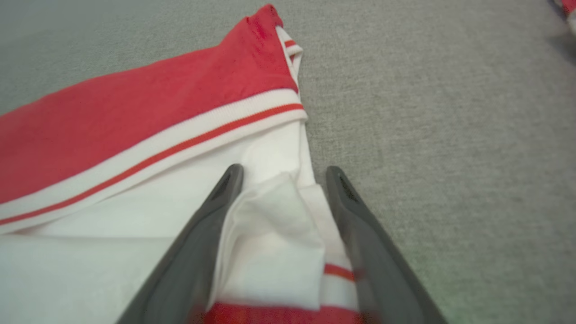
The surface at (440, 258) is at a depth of 0.074 m.
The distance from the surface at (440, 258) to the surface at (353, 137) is 0.056 m.
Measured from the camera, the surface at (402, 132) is 0.098 m away.
